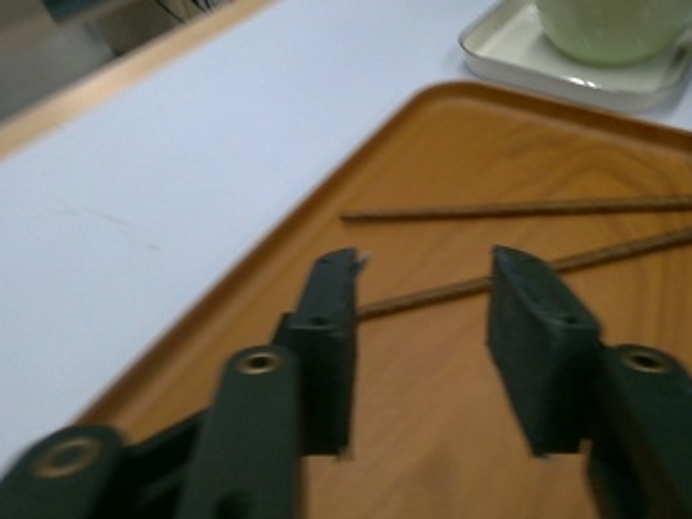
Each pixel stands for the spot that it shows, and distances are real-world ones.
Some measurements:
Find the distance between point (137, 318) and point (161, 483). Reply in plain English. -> About 18.0 cm.
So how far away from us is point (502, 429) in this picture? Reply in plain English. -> It's roughly 16.9 cm from the lens.
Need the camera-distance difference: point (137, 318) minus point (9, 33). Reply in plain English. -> Looks like -92.5 cm.
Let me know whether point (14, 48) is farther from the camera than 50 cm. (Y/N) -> Y
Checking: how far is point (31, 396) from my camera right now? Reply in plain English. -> The camera is 21.1 cm from point (31, 396).
